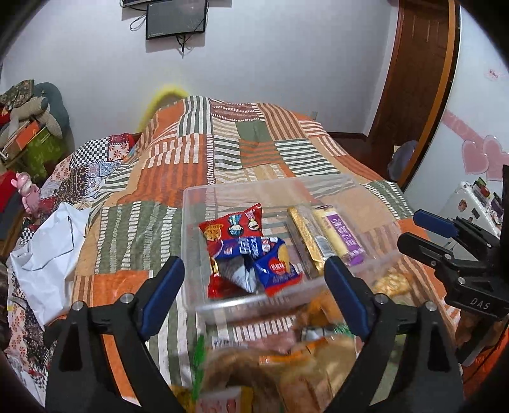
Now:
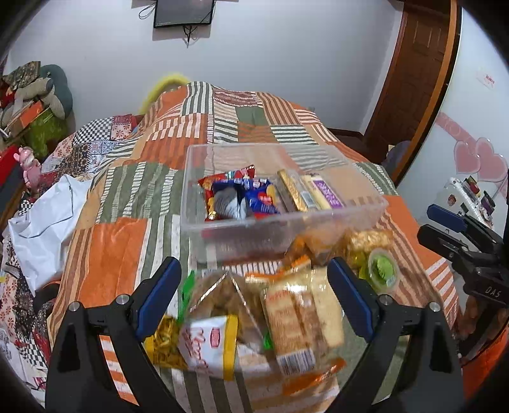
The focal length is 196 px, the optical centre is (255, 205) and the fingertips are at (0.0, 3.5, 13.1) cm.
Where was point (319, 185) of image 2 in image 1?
[333, 221]
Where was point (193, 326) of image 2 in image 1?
[209, 398]
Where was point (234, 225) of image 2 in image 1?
[244, 302]
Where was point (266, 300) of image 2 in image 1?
[281, 387]
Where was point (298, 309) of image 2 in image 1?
[313, 391]
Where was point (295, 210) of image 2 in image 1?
[309, 262]
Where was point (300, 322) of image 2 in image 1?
[315, 401]
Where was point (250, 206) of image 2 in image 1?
[260, 279]
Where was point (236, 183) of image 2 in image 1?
[244, 253]
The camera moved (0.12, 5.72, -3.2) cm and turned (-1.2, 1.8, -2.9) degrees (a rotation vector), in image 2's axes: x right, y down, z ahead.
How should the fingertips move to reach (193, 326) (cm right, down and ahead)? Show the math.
Match in image 1: (209, 398)
Lens distortion: too large to triangulate
Depth ≈ 13.2 cm
Right of the camera ≈ -5.1 cm
Down from the camera ≈ 10.0 cm
From the fingertips = (right, down, depth) - fingertips = (-5.1, 10.0, 13.2) - (0.0, 3.5, 13.1) = (-5.1, 6.5, 0.1) cm
Between the fingers? no
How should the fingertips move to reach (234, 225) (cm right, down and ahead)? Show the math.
Match in image 1: (244, 302)
Lens distortion: too large to triangulate
Depth ≈ 17.7 cm
Right of the camera = (x - centre x) · depth / focal length = (234 - 255) · 17.7 / 196 = -1.9 cm
Down from the camera = (y - centre y) · depth / focal length = (225 - 205) · 17.7 / 196 = 1.8 cm
From the fingertips = (right, down, depth) - fingertips = (-1.9, 1.8, 17.7) - (0.0, 3.5, 13.1) = (-1.9, -1.7, 4.6) cm
Between the fingers? no
